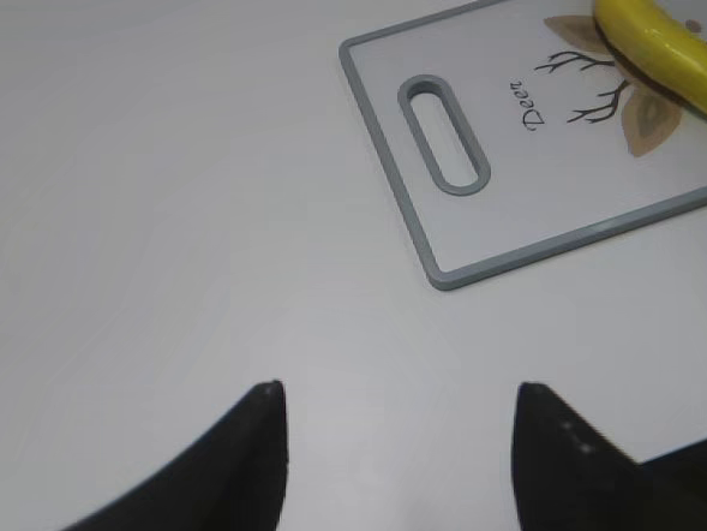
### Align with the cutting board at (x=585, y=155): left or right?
right

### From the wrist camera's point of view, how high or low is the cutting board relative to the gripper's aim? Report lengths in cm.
up 0.5

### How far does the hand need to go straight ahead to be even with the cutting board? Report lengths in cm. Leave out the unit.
29.3

